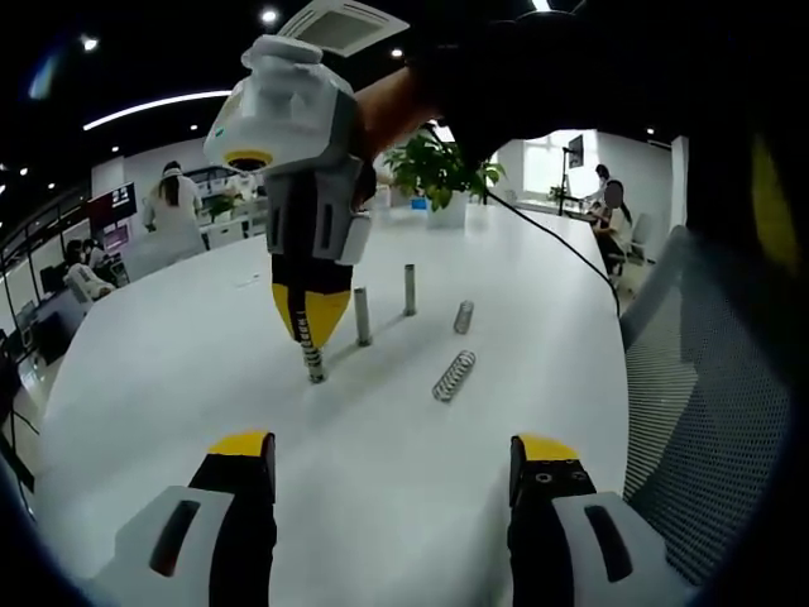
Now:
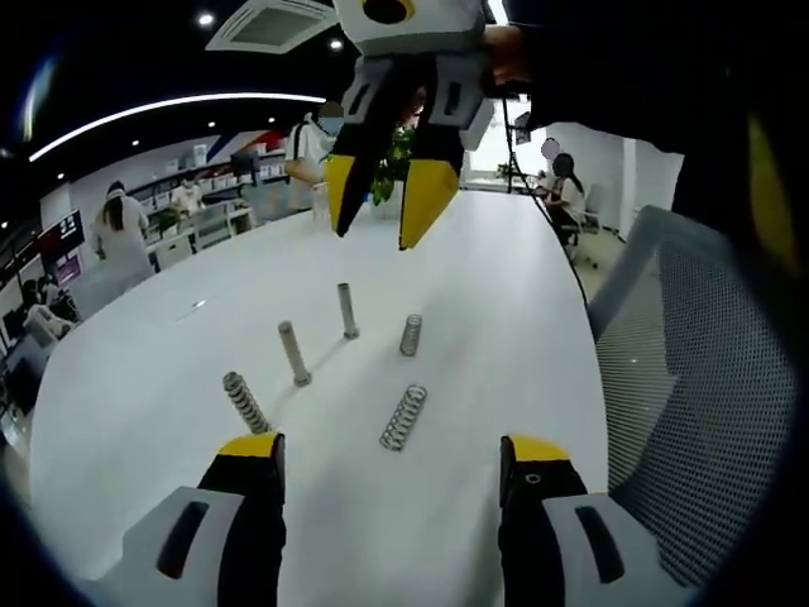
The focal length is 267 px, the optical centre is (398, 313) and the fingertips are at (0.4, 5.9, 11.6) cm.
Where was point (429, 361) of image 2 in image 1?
[478, 339]
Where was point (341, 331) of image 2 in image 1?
[401, 308]
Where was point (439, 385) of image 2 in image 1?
[486, 357]
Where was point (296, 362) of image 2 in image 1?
[362, 322]
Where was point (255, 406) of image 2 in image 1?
[321, 355]
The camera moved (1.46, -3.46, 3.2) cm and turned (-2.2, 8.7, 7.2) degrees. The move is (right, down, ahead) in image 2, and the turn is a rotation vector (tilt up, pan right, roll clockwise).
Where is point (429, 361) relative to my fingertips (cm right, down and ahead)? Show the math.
Same point in image 1: (478, 339)
Lens distortion: small
Without the rotation = (478, 339) rotated by (2.2, -8.7, -7.2) degrees = (437, 321)
Shift in y = 321 - 361 = -40 px
Pixels from centre = 321 - 313 = 8 px
Depth = (focal length * move down - pixels from centre * move ahead) / shift = (267 * (-3.46) - 8 * 3.2) / (-40) = (-923.82 - 25.6) / (-40) = -949.42 / (-40) = 23.7 cm
Right of the camera = (x - centre x) * depth / focal length = (429 - 398) * 23.7 / 267 = 2.8 cm
Down from the camera = (y - centre y) * depth / focal length = (361 - 313) * 23.7 / 267 = 4.3 cm
From the fingertips = (right, down, depth) - fingertips = (2.8, 4.3, 23.7) - (0.4, 5.9, 11.6) = (2.4, -1.6, 12.1) cm
Between the fingers? no
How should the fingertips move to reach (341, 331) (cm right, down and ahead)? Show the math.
Same point in image 1: (401, 308)
Lens distortion: small
Without the rotation = (401, 308) rotated by (2.2, -8.7, -7.2) degrees = (359, 300)
Shift in y = 300 - 331 = -31 px
Pixels from centre = 300 - 313 = -13 px
Depth = (focal length * move down - pixels from centre * move ahead) / shift = (267 * (-3.46) - (-13) * 3.2) / (-31) = (-923.82 - (-41.6)) / (-31) = -882.22 / (-31) = 28.5 cm
Right of the camera = (x - centre x) * depth / focal length = (341 - 398) * 28.5 / 267 = -6.1 cm
Down from the camera = (y - centre y) * depth / focal length = (331 - 313) * 28.5 / 267 = 1.9 cm
From the fingertips = (right, down, depth) - fingertips = (-6.1, 1.9, 28.5) - (0.4, 5.9, 11.6) = (-6.5, -4.0, 16.9) cm
Between the fingers? no
